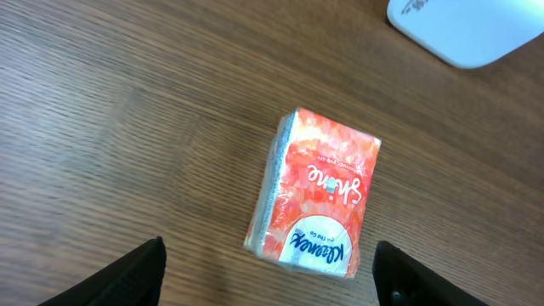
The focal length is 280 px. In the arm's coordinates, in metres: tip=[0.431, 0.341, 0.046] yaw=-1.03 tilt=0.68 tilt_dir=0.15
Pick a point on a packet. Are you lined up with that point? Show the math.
Packet: pixel (308, 215)
Where the gripper would land if lowered vertically: (238, 236)
Offset right in the image ~ 0.027 m
Offset up in the image ~ 0.012 m
Image right, in the arm's axes = (cos(yaw), sin(yaw)) = (cos(-1.03), sin(-1.03)) = (0.515, -0.857)
Image up, in the arm's axes = (-sin(yaw), cos(yaw)) = (0.857, 0.515)
Move = offset right * image right + offset up * image up = 0.027 * (0.515, -0.857) + 0.012 * (0.857, 0.515) = (0.024, -0.017) m
New position = tip + move = (0.431, 0.341) + (0.024, -0.017) = (0.455, 0.324) m
Distance to move = sqrt(0.024**2 + (-0.017)**2) = 0.029 m
Lined up (within 0.02 m)? 0.029 >= 0.02, so no
